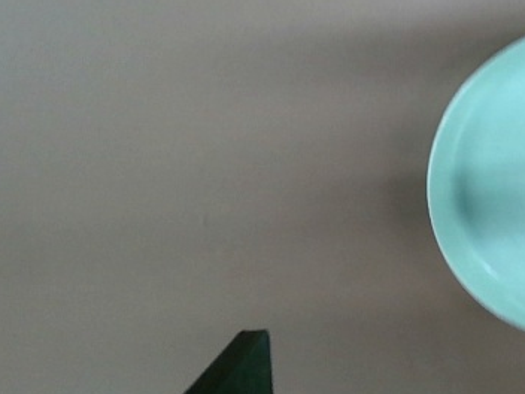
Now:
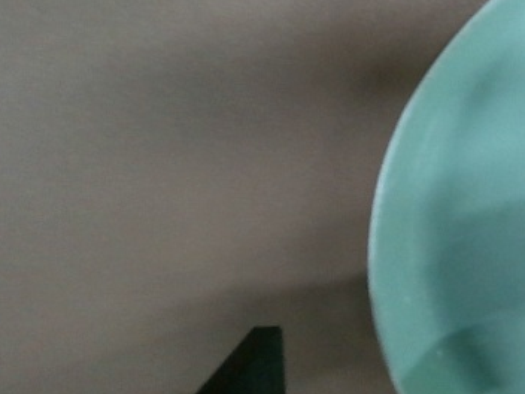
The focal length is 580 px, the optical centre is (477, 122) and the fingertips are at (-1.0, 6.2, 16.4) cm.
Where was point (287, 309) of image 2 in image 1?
[371, 181]
